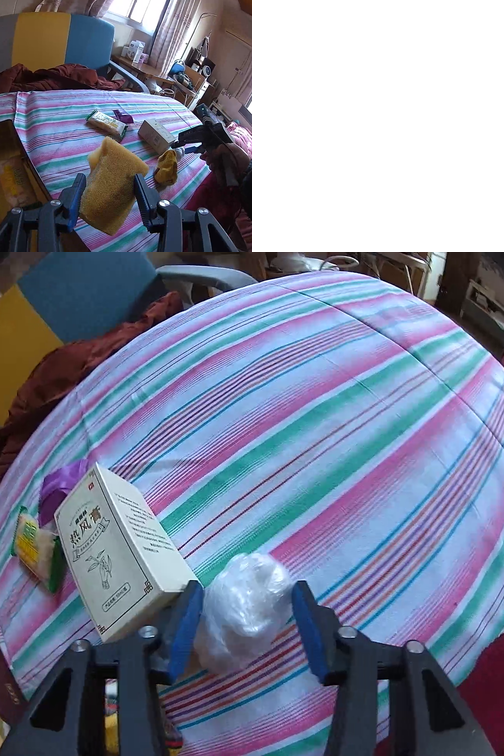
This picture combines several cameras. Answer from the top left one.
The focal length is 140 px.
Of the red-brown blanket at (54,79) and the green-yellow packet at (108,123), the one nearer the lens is the green-yellow packet.
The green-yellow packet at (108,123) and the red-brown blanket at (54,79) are 34.1cm apart.
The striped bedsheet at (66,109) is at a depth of 36.6cm.
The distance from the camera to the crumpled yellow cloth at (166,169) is 26.4cm.
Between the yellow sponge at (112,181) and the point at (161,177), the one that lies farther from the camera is the point at (161,177).
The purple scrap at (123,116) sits 40.4cm from the camera.
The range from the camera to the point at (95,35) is 84.7cm.
